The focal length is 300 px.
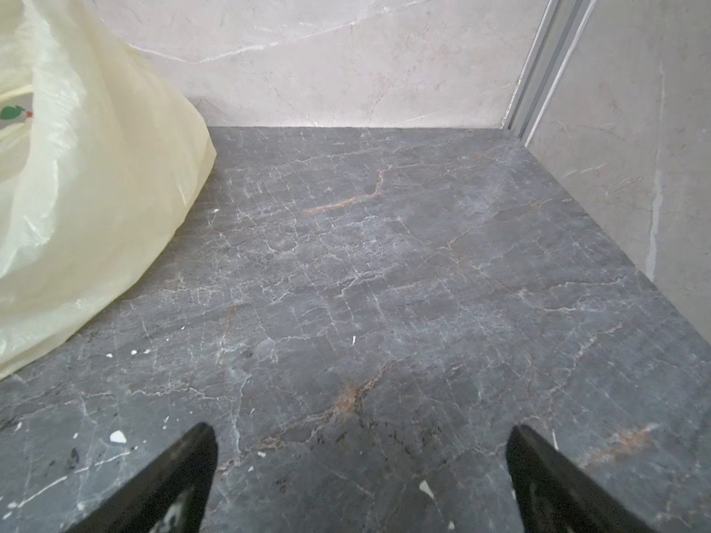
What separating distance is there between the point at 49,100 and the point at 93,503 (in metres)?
0.17

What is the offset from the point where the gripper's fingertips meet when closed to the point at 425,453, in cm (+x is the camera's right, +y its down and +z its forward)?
(3.6, 4.5, 6.6)

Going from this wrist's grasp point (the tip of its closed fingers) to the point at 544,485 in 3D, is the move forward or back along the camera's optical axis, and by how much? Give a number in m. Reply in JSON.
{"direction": "back", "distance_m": 0.020}

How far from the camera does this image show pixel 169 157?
8.87 inches

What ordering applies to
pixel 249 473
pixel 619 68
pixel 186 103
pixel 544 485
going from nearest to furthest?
pixel 544 485 → pixel 249 473 → pixel 186 103 → pixel 619 68

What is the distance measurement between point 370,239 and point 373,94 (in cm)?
24.1

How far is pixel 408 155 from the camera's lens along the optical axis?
36.3 centimetres

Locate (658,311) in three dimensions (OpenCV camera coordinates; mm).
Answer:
(240, 33, 228)

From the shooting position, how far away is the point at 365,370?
18.9 cm

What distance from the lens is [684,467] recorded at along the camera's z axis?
0.526ft

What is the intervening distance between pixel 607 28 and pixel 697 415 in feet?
1.23

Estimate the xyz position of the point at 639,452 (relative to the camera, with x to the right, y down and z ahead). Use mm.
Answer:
(162, 99, 164)

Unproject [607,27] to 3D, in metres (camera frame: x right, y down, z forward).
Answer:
(0.285, -0.252, 0.329)

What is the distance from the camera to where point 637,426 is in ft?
0.57

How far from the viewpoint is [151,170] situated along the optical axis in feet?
0.67

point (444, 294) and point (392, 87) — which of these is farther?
point (392, 87)

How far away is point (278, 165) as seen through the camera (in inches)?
13.11

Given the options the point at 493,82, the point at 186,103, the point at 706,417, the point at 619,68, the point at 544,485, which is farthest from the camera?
the point at 493,82

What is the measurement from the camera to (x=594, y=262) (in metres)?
0.26

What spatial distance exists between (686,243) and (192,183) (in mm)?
446

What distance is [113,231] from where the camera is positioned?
17.2 cm

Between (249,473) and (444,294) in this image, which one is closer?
(249,473)

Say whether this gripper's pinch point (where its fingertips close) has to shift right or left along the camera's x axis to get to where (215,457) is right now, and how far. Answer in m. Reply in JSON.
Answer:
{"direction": "left", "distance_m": 0.046}

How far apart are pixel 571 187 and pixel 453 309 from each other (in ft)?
0.99

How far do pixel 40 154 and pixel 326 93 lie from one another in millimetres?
325

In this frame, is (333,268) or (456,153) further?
(456,153)

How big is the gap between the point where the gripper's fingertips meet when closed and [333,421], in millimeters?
83
